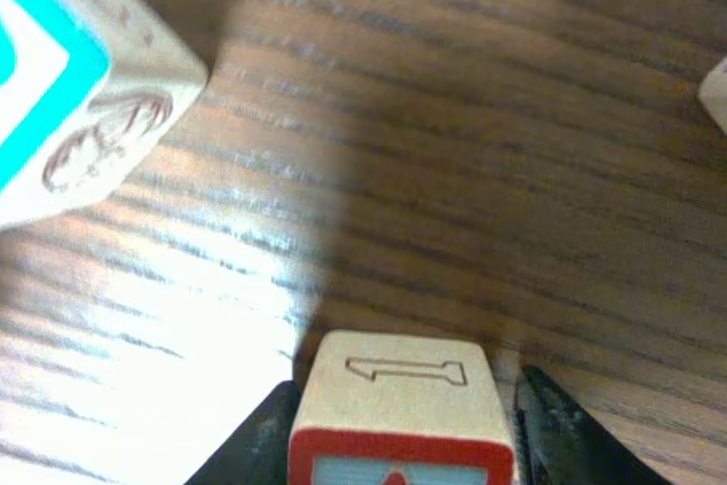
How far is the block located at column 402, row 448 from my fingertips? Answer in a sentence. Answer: Distance from the claw tips to the block located at column 402, row 448 is estimated at 1.0 in.
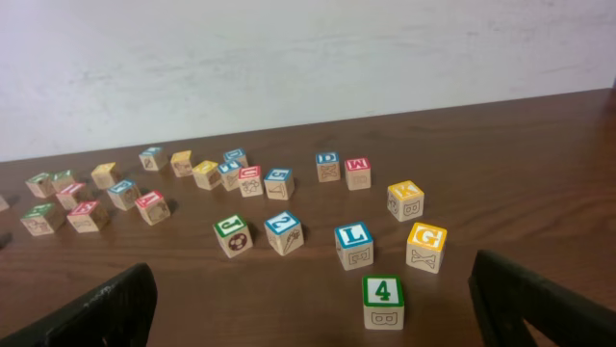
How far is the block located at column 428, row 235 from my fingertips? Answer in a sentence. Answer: Distance from the claw tips to the block located at column 428, row 235 is estimated at 8.9 in.
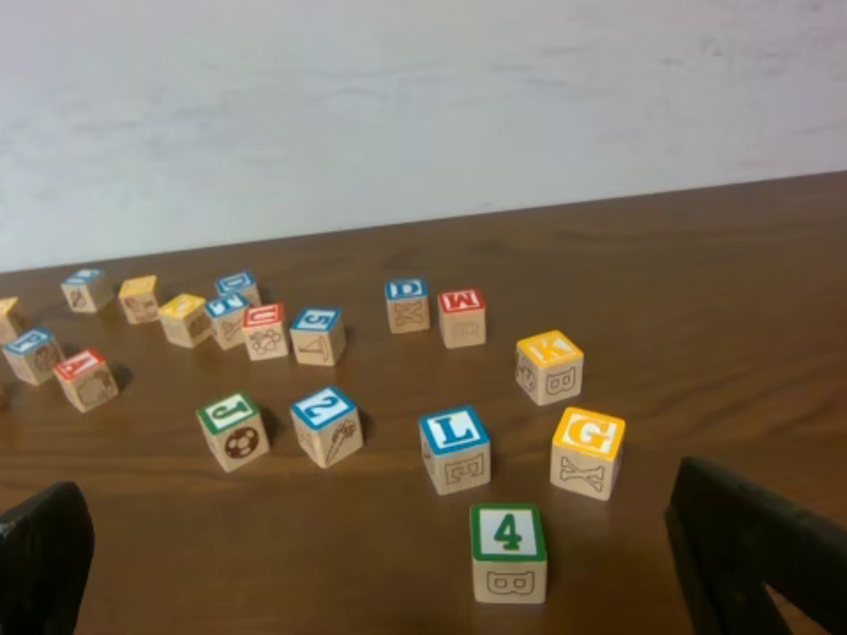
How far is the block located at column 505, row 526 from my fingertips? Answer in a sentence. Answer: Distance from the claw tips to the block located at column 505, row 526 is estimated at 6.9 in.
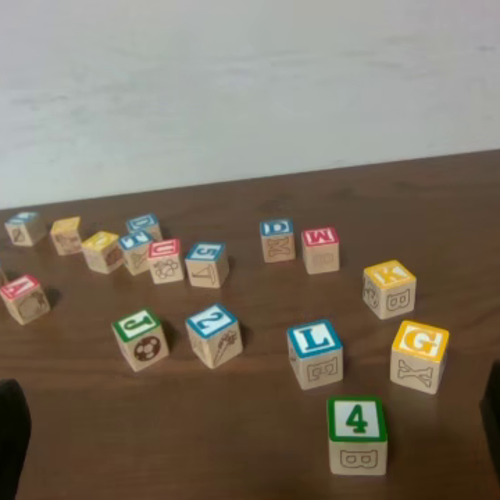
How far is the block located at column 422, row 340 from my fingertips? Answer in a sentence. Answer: Distance from the claw tips to the block located at column 422, row 340 is estimated at 8.9 in.
